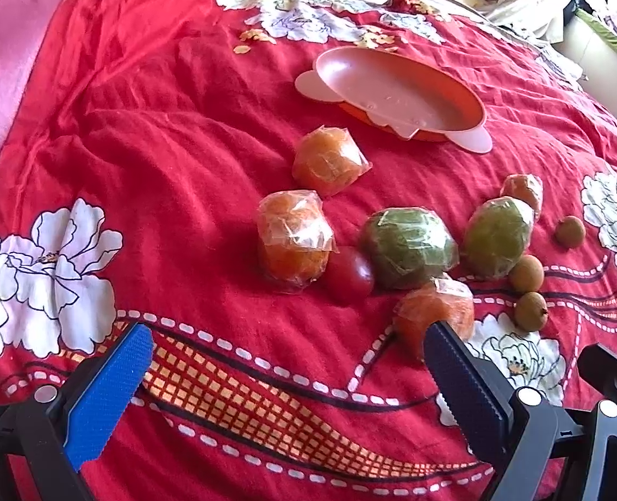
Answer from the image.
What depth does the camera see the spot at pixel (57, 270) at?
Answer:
~0.143 meters.
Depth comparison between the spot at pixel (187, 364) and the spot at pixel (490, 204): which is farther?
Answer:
The spot at pixel (490, 204).
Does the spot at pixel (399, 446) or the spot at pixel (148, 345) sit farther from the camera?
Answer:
The spot at pixel (399, 446).
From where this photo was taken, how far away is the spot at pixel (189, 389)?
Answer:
~0.127 meters.
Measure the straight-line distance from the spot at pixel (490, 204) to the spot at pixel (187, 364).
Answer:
~0.182 meters.
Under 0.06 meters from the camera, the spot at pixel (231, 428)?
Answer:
No.
